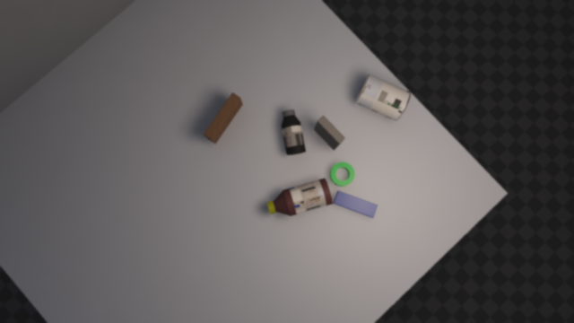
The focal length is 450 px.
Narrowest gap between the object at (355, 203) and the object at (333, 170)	0.011 m
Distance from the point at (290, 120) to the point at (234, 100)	0.135 m
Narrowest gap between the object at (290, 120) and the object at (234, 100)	0.098 m
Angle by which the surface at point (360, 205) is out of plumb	89°
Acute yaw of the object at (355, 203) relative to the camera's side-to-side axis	20°
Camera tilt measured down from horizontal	83°
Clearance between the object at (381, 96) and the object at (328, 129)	0.092 m
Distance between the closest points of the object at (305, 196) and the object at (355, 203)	0.006 m
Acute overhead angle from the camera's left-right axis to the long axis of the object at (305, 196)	16°
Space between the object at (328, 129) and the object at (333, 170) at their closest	0.032 m
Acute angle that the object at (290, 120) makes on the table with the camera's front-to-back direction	15°
